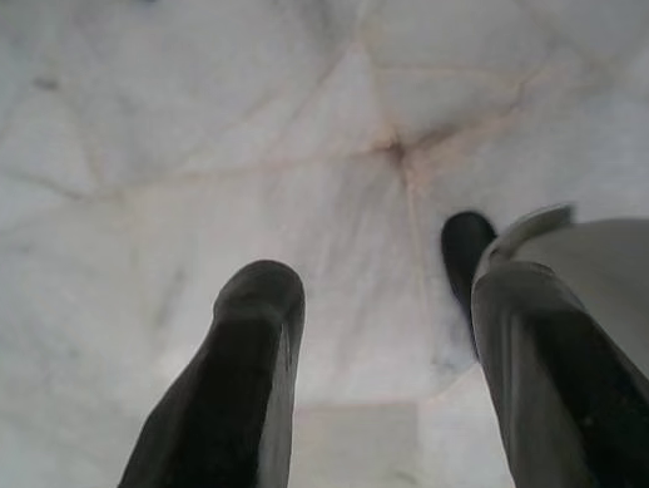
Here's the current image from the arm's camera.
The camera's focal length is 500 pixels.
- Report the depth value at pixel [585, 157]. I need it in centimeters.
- Maybe 55.2 centimeters.
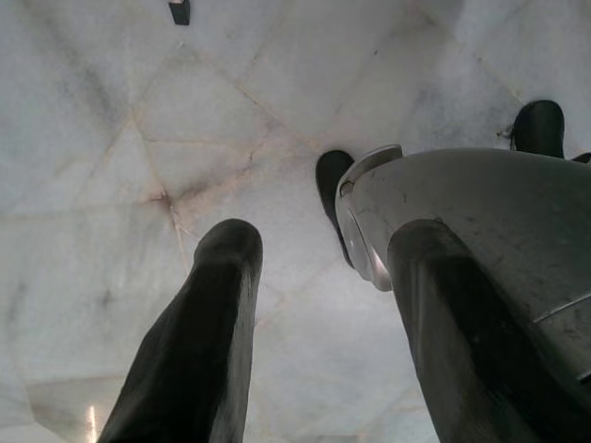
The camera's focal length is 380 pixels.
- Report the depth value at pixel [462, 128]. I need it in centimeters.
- Maybe 56.0 centimeters.
